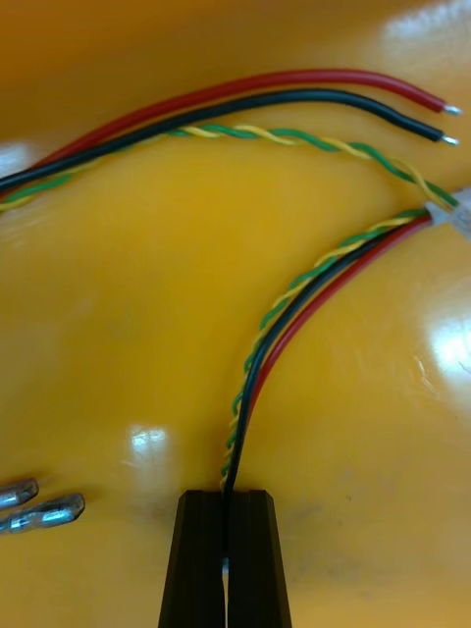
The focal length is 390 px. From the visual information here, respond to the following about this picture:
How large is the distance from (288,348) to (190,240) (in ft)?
0.101

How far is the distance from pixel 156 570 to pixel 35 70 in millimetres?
124

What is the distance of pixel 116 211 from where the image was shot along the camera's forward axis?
0.228 ft

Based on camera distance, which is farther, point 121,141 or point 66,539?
point 66,539

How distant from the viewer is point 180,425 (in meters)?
0.090

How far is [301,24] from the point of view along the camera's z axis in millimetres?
59

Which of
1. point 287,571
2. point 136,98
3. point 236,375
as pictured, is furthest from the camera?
point 287,571

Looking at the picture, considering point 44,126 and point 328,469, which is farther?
point 328,469

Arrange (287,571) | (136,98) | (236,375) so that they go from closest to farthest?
(136,98) → (236,375) → (287,571)

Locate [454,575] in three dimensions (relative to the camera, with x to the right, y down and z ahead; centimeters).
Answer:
(7.0, 8.0, 11.7)

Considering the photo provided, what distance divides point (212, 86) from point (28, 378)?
0.223 feet

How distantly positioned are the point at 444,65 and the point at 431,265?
34 millimetres

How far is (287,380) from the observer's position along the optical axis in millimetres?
86

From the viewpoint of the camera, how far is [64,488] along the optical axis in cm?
9.6

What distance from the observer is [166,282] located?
7.5 centimetres

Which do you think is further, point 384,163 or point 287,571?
point 287,571

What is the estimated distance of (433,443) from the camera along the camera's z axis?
95 millimetres

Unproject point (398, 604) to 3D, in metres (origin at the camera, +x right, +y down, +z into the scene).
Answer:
(0.055, 0.093, 0.122)

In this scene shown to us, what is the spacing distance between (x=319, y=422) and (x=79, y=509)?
0.062 m

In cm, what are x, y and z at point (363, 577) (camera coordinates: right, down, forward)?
(4.1, 8.0, 11.6)

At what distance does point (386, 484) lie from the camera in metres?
0.100

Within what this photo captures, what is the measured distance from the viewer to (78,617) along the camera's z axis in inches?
4.68
